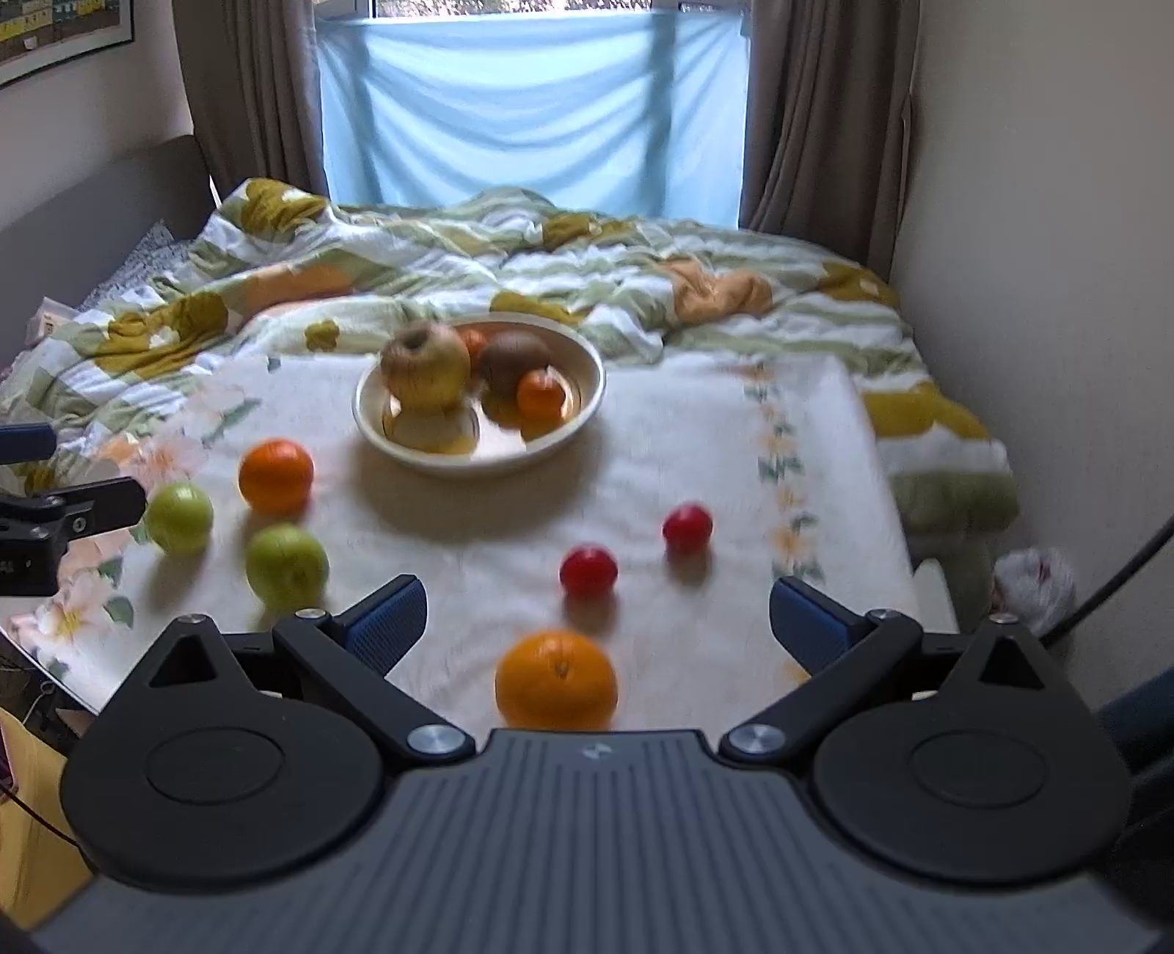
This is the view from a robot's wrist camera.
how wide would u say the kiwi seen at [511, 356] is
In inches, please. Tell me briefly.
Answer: roughly 2.2 in
